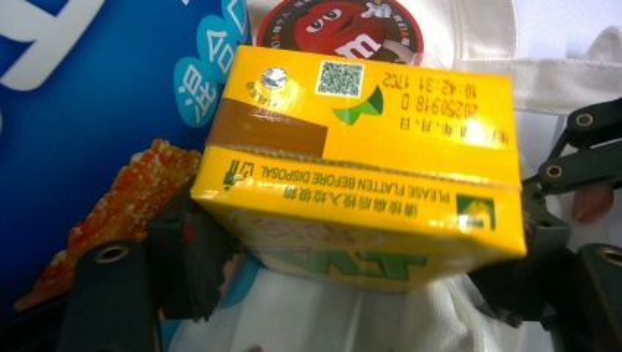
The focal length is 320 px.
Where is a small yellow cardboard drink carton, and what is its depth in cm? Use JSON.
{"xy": [367, 182], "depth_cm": 5.7}
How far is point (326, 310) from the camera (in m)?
0.150
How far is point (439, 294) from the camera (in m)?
0.104
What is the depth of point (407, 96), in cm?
6.3
